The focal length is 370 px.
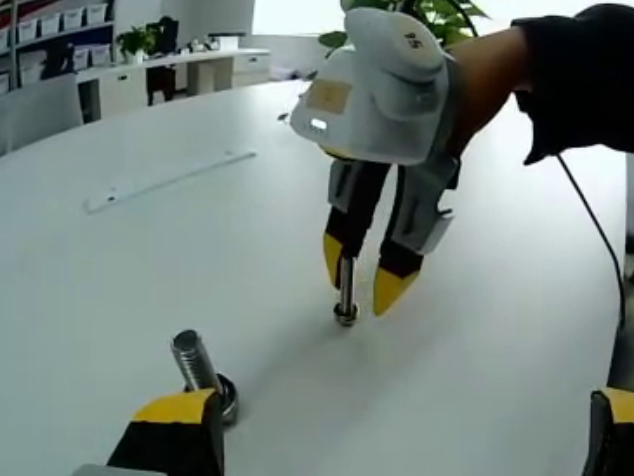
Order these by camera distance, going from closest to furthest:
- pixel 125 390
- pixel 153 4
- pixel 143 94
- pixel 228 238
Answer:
pixel 125 390 → pixel 228 238 → pixel 143 94 → pixel 153 4

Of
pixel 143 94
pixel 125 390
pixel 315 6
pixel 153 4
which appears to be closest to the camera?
pixel 125 390

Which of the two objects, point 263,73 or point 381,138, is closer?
point 381,138

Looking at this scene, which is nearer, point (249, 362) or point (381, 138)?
point (381, 138)

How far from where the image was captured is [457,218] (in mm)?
441

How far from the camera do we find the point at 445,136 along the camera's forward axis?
0.630 feet

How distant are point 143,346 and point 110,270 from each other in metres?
0.119

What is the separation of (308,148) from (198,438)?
60.6cm

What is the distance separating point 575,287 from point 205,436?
381 millimetres

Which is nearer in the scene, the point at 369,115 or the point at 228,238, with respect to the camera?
the point at 369,115

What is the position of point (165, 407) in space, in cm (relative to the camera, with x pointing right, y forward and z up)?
(-4.6, 9.3, -4.8)

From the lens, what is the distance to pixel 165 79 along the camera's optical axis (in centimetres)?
278.9

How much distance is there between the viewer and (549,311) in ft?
0.945

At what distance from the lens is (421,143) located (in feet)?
0.567

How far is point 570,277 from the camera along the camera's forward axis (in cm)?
33.3

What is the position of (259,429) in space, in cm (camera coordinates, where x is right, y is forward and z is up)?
(-4.0, 20.4, -11.7)

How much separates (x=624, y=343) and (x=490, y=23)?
2.384m

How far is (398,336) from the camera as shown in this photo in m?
0.273

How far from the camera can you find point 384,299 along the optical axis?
10.03 inches

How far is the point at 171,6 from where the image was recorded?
3706 mm

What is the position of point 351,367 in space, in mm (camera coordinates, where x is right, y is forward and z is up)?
(22, 247, -91)

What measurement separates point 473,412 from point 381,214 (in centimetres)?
27.7

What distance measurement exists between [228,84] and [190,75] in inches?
18.39
